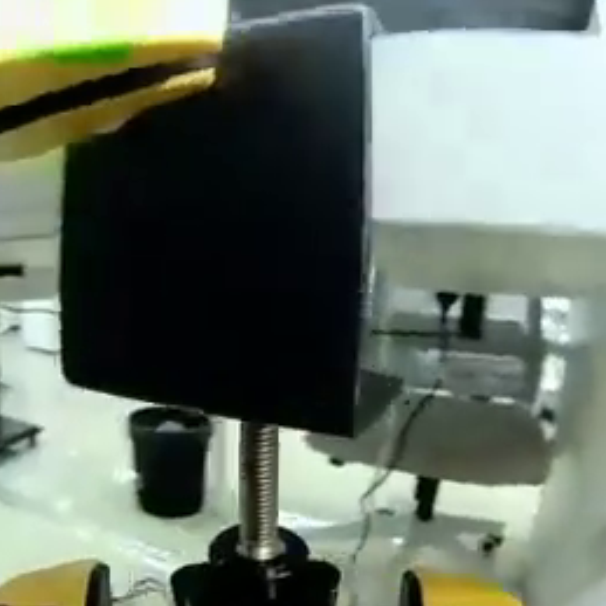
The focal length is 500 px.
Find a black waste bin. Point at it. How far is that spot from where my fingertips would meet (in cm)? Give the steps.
Where the fingertips would meet: pixel (304, 532), depth ≈ 12.8 cm
Black waste bin: pixel (171, 436), depth ≈ 135.2 cm
Forward = object depth − fingertip depth = 135.2 − 12.8 = 122.4 cm
Right of the fingertips ≈ -26.7 cm
Down from the fingertips ≈ 24.0 cm
Straight-line distance = √(forward² + right² + down²) = √(122.4² + (-26.7)² + 24.0²) = 127.6 cm
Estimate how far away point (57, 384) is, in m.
2.812
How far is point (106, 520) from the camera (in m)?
1.302
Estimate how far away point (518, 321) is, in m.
1.117
